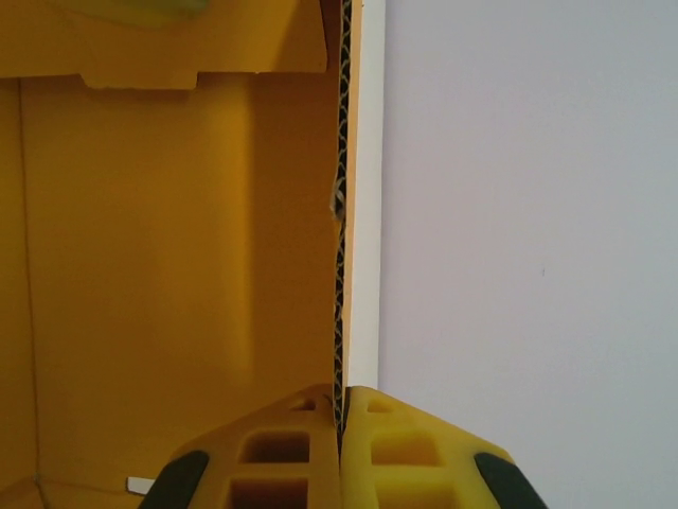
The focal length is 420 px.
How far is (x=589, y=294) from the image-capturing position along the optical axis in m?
0.413

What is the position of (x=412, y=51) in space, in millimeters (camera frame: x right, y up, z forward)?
(76, 216, 439)

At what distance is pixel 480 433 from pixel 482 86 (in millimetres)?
387

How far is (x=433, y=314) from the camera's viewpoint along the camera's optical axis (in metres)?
0.481

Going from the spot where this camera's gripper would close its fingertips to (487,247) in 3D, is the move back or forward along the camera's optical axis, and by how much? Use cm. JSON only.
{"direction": "forward", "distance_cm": 35.0}

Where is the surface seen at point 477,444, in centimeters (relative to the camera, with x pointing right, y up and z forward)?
(2.2, -3.1, 6.6)

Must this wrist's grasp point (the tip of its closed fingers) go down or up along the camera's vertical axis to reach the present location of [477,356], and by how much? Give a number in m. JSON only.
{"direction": "down", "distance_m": 0.081}

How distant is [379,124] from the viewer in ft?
1.490

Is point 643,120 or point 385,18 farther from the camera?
point 385,18

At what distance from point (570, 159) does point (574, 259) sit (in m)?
0.099

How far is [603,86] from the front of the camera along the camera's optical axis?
37.9 cm

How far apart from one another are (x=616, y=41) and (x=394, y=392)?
435mm

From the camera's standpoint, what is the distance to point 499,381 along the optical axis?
1.521 ft

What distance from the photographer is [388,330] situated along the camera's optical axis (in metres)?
0.507

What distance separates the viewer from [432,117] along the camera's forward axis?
0.443 m

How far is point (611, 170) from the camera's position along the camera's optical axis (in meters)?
0.388

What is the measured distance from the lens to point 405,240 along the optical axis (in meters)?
0.479

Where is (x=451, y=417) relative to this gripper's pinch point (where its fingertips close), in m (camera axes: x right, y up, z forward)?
(0.132, -0.160, 0.401)

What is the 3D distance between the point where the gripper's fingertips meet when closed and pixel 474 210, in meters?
0.385

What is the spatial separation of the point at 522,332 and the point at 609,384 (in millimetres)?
97

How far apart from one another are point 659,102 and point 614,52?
6.0 centimetres

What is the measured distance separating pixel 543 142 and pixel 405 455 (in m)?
0.407

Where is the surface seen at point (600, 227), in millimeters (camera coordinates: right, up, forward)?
(252, 26, 399)

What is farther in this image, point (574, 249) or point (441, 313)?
point (441, 313)

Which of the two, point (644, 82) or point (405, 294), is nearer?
point (644, 82)
